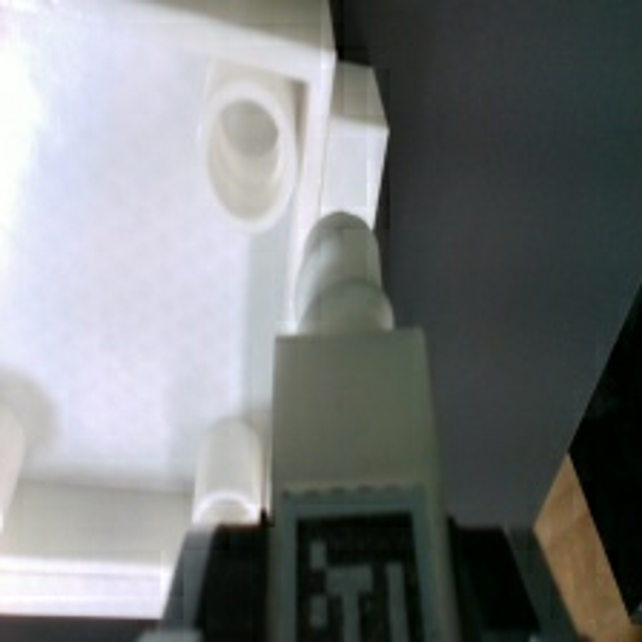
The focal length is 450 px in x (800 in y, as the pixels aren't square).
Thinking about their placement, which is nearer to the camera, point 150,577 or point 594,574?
point 150,577

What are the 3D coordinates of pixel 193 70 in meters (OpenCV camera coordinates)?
(-0.049, -0.051, 0.168)

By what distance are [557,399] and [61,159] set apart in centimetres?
25.2

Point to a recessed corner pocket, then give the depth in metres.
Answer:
(253, 144), 0.176 metres

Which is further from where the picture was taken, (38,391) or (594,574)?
(594,574)

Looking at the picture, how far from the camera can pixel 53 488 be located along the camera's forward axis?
233 millimetres

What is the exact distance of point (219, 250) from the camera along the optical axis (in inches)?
7.72

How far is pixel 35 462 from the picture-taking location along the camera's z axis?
0.228 m

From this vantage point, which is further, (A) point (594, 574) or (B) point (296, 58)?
(A) point (594, 574)

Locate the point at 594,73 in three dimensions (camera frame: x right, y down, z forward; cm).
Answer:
(11.0, -5.6, 18.6)

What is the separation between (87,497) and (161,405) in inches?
2.04

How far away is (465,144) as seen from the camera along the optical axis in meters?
0.192

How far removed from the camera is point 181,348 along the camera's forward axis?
0.695ft

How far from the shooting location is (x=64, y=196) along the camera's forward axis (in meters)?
0.179

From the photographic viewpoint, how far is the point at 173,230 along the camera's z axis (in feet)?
0.624

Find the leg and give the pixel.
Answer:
(351, 388)

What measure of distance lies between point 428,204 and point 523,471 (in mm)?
132

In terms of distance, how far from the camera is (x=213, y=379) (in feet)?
0.725

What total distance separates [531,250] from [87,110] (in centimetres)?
19.3
